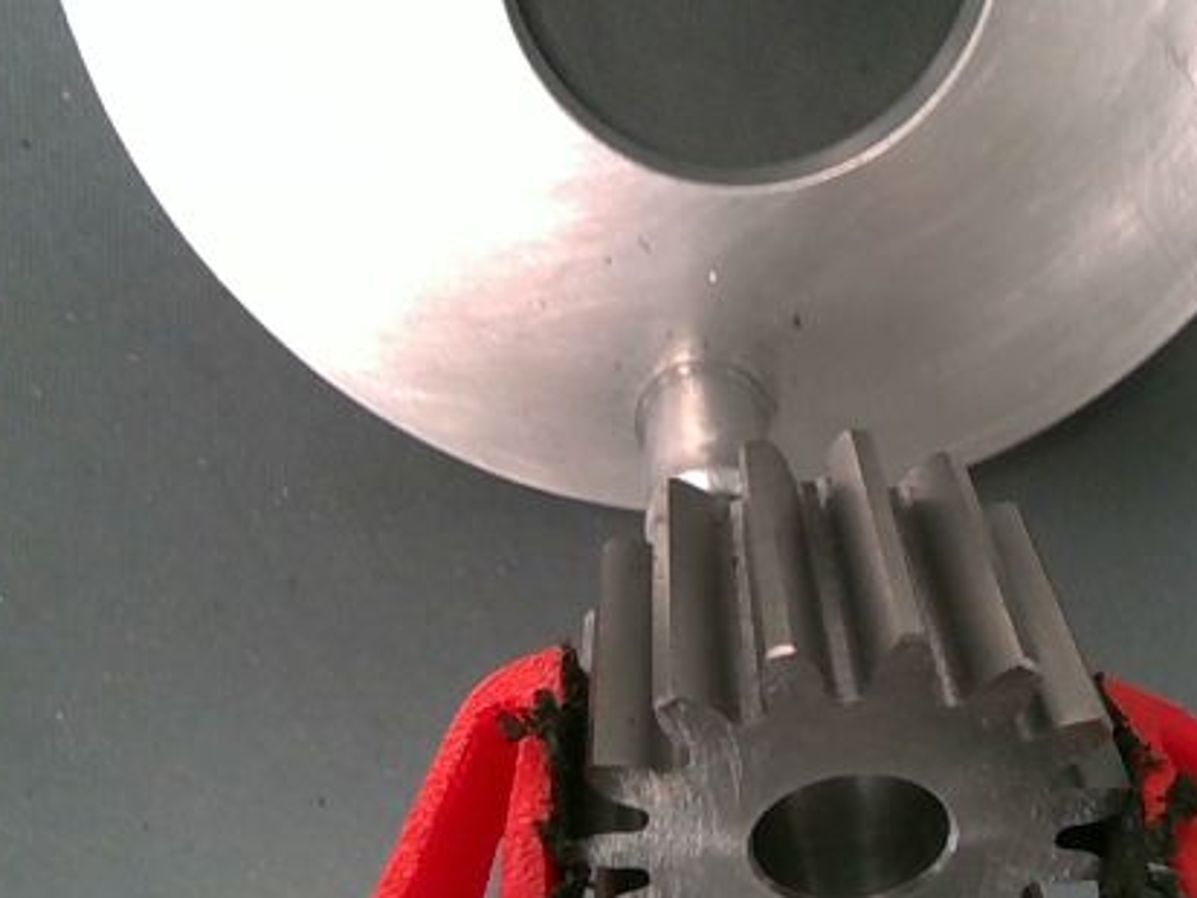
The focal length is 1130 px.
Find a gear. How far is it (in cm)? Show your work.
Pixel: (850, 748)
Endpoints: (592, 711), (1102, 711)
Apparent size = 1102 − 592 = 510 px
Real size ≈ 3.5 cm
Distance from the camera = focal length × real size / apparent size = 1130 × 3.5 / 510 = 7.8 cm
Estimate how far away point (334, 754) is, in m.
0.17
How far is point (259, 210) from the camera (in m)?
0.12
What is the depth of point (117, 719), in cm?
16.5
